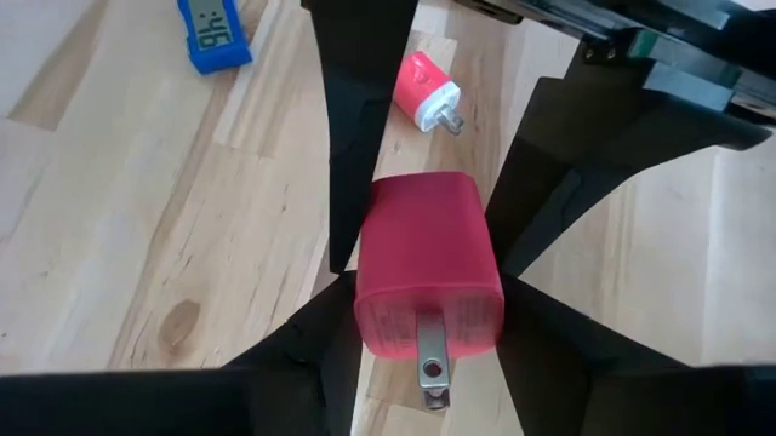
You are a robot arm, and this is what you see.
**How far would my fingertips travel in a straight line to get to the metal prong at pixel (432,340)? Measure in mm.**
Approx. 29 mm.

